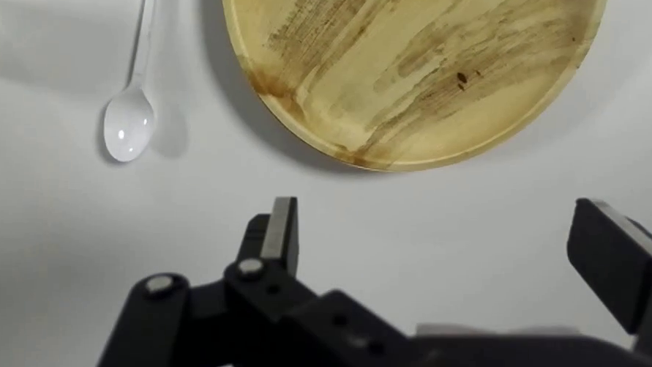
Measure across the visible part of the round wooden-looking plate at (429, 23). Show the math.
True size ≈ 24.7 cm
Opposite edges: (228, 31), (596, 31)
Size in pixels = 596 - 228 = 368 px
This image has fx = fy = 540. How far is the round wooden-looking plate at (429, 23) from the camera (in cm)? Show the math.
Depth = focal length * true size / size in pixels = 540 * 24.7 / 368 = 36.2 cm
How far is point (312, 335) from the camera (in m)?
0.090
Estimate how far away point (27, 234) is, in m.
0.456
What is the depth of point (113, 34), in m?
0.396
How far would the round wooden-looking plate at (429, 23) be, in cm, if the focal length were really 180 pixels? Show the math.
Depth = focal length * true size / size in pixels = 180 * 24.7 / 368 = 12.1 cm
